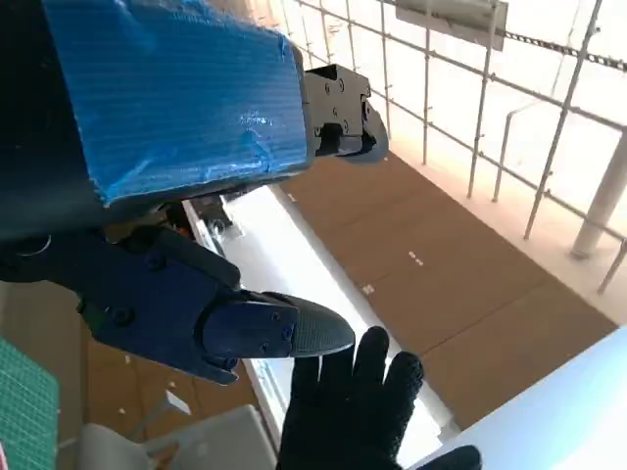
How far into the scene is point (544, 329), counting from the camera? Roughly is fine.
approximately 176 cm
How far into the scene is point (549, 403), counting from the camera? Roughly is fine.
approximately 86 cm
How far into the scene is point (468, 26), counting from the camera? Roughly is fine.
approximately 264 cm
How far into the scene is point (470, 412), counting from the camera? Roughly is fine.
approximately 159 cm
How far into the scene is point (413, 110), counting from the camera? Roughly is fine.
approximately 349 cm
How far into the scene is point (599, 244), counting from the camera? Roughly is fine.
approximately 233 cm
